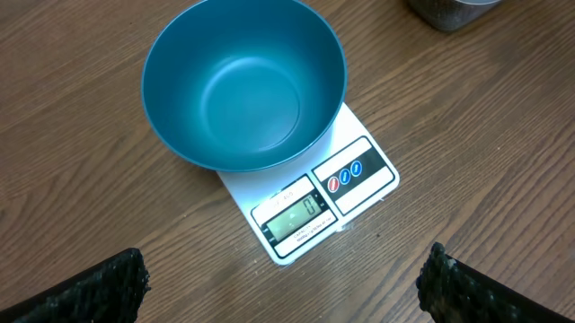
Measured sideways from the fingers, the position of the blue bowl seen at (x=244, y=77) is 4.6 centimetres left.
To line the gripper up with the blue bowl in its own frame, it must move 1.7 centimetres up.
The sideways correction needed to align the end effector with the white scale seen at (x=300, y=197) is 1.2 centimetres right.
Along the gripper's pointing direction, the blue bowl lies ahead of the fingertips by 24.4 centimetres.
